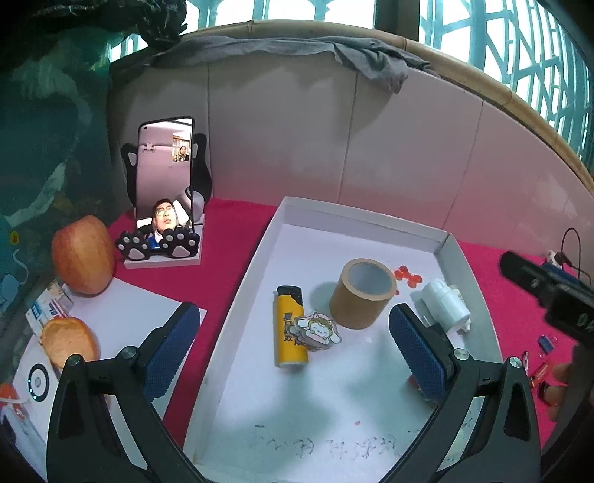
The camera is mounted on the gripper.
| the shallow white cardboard tray at (341, 420) vs the brown tape roll farther | the brown tape roll |
| the brown tape roll end-to-end length | 6.7 centimeters |
